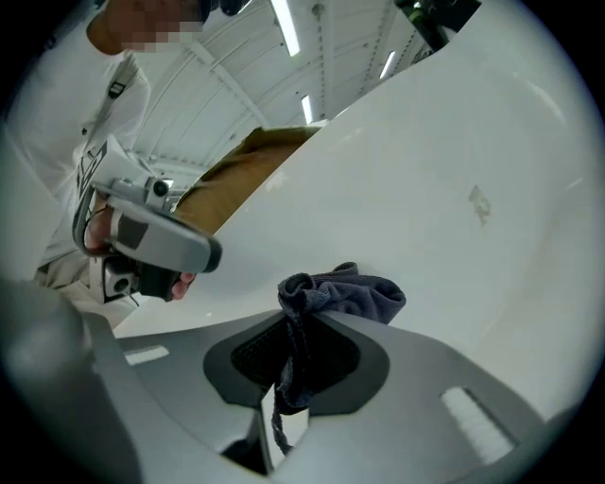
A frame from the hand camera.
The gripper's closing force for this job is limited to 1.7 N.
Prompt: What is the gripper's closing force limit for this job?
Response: 1.7 N

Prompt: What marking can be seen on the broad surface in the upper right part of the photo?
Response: There is a small, irregular brownish-grey smudge or worn patch on it.

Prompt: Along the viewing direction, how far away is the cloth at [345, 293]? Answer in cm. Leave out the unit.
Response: 10.4

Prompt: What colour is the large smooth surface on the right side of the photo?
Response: The large smooth surface is white.

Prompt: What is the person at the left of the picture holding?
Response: The person is holding a grey and black handheld device with a small camera-like lens on it.

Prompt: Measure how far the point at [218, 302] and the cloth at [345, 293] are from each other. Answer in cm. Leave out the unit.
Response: 20.4

